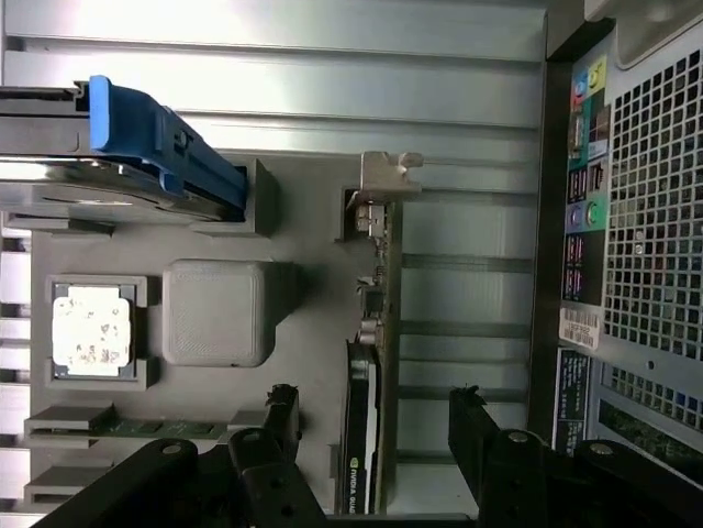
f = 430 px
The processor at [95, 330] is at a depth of 24.0 cm.
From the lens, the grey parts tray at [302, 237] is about 25.5 cm away.
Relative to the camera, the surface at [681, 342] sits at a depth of 15.8 cm.
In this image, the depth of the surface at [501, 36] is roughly 25.6 cm.
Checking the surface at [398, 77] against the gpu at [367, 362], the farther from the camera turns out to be the surface at [398, 77].
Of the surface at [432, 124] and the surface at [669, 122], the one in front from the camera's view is the surface at [669, 122].
